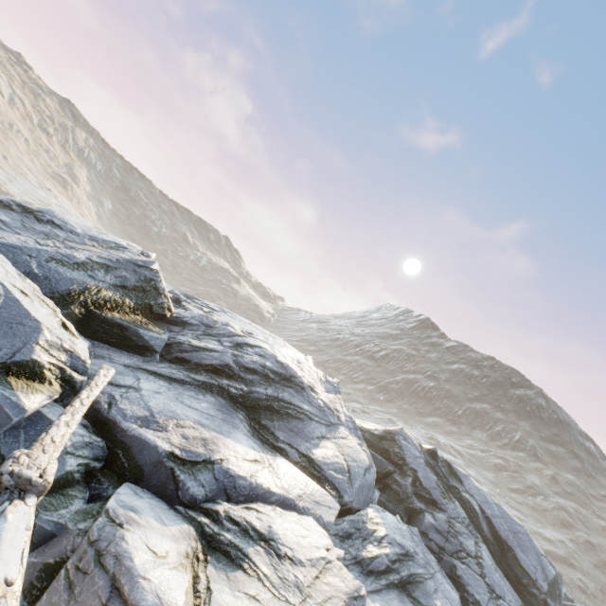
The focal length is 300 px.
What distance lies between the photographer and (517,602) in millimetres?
15500

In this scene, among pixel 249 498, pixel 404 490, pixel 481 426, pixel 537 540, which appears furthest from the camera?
pixel 481 426

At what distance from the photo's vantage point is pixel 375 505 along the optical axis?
15.8 m

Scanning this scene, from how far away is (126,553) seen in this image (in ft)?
19.7

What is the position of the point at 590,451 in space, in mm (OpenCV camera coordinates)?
(75697, 39033, 79812)

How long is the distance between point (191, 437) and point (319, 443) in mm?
7391

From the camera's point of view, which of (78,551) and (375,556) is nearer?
(78,551)

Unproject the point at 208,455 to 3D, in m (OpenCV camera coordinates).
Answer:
(-3.00, 4.87, 9.64)

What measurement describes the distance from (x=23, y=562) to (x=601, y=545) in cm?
7716

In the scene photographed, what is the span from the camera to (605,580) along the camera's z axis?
40281 millimetres

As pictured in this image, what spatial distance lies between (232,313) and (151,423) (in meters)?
13.9

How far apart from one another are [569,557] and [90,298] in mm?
61314

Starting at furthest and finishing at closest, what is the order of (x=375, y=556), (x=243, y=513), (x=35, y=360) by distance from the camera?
(x=375, y=556)
(x=243, y=513)
(x=35, y=360)

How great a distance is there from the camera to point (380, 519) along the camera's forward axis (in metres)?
14.8

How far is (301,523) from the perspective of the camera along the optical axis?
9.37 m

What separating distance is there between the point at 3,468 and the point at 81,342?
21.3ft

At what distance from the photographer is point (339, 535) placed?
42.8ft

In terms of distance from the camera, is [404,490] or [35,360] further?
[404,490]

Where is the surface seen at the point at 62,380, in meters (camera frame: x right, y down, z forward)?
(-6.64, 2.13, 8.35)

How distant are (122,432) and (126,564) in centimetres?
400

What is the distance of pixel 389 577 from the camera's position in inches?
473

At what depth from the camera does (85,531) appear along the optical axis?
22.1 ft
